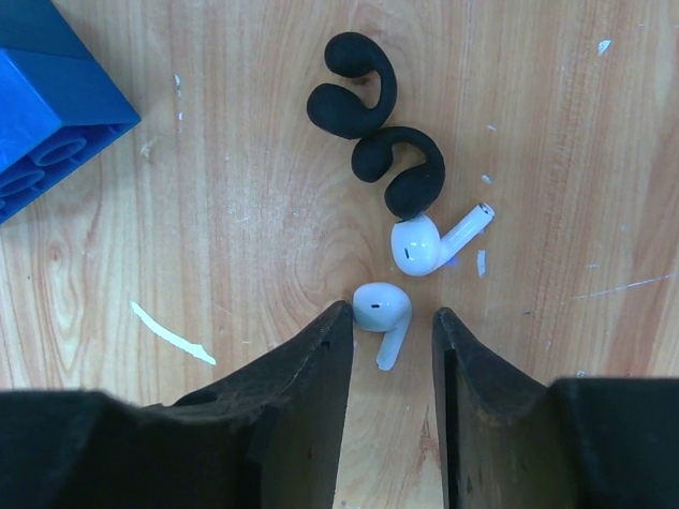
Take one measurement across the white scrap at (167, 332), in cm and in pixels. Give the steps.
Physical size ≈ 3.3 cm
Opposite edges: (132, 309), (215, 364)
Apparent size = √((215 - 132)² + (364 - 309)²) = 100 px
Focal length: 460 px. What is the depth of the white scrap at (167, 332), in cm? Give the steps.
Depth = focal length · physical size / apparent size = 460 · 3.3 / 100 = 15.2 cm
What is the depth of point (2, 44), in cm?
10.0
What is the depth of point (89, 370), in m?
0.161
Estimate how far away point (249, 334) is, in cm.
15.5
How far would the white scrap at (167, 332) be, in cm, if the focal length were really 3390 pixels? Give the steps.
Depth = focal length · physical size / apparent size = 3390 · 3.3 / 100 = 111.9 cm
